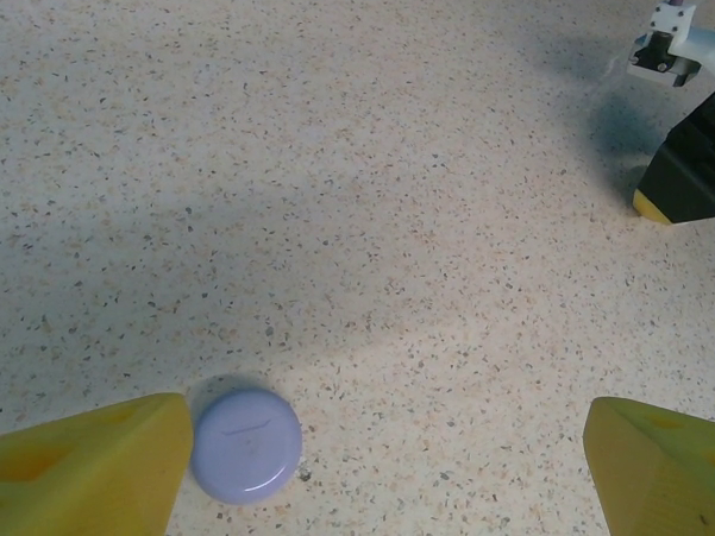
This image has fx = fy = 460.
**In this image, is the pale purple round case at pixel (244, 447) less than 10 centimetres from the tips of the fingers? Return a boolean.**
false

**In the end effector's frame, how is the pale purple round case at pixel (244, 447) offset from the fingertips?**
left 6.2 centimetres, then down 9.6 centimetres, then forward 7.2 centimetres

